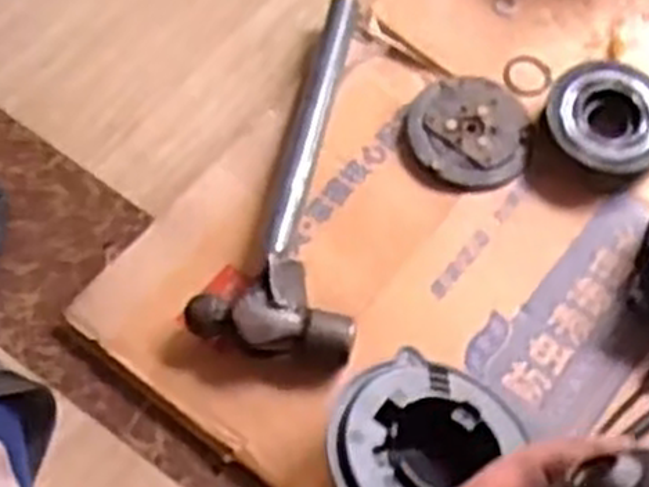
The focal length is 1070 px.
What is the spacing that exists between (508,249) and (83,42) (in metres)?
0.415

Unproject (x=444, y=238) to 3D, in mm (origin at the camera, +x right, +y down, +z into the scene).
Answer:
(95, -4, 842)

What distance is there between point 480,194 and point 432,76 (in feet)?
0.398

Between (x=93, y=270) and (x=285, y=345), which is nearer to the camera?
(x=285, y=345)

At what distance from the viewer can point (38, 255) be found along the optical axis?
0.856 meters

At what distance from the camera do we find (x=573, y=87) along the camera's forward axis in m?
0.863

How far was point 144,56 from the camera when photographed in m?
0.953

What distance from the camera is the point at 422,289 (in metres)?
0.821

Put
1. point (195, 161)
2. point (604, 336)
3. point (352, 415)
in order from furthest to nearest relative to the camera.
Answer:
point (195, 161)
point (604, 336)
point (352, 415)

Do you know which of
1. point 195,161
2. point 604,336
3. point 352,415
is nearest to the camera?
point 352,415

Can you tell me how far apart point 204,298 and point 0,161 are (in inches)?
9.43

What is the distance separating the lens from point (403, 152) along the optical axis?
879 millimetres

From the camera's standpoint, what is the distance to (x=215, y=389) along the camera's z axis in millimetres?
784

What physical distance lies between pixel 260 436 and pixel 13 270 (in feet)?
0.787

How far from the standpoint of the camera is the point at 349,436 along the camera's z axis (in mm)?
691

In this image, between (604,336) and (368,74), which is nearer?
(604,336)

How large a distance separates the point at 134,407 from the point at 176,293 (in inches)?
3.50

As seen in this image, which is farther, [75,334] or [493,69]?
[493,69]

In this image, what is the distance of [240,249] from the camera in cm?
85.0

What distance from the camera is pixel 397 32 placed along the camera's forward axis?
0.944 m

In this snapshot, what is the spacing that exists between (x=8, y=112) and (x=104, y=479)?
1.105 ft

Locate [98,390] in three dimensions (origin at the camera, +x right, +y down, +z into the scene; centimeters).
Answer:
(-16.6, 10.9, 80.2)

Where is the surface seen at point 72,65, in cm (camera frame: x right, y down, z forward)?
(-21.6, -15.3, 95.3)
